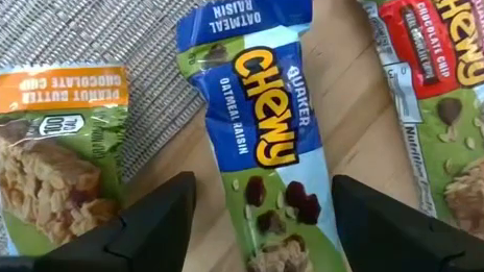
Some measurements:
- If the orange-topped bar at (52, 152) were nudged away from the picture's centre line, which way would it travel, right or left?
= left
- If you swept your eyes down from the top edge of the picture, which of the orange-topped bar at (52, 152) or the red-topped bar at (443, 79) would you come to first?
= the red-topped bar
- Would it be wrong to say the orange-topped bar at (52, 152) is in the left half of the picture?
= no
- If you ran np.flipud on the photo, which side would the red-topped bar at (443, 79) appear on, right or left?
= right
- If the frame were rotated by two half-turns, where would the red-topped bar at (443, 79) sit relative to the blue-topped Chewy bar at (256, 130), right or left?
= right
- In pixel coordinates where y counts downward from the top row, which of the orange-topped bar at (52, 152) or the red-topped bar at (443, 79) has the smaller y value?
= the red-topped bar
